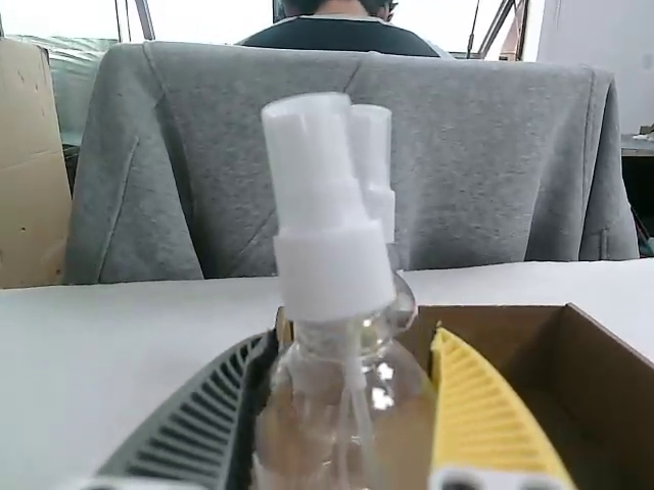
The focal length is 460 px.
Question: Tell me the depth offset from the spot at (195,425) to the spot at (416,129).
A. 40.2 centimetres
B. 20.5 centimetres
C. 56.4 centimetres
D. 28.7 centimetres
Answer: D

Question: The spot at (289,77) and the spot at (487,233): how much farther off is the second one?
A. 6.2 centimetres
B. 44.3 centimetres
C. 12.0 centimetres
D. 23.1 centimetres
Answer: A

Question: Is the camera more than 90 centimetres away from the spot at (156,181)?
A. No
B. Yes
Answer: A

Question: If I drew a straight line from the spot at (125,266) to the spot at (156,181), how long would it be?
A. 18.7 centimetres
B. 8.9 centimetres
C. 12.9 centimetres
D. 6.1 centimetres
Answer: B

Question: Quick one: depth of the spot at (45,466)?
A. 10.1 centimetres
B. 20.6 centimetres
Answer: B

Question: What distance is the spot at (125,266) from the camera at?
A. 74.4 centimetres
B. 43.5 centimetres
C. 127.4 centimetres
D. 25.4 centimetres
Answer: B

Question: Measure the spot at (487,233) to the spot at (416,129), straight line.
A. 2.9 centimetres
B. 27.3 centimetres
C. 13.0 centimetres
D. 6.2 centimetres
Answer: C

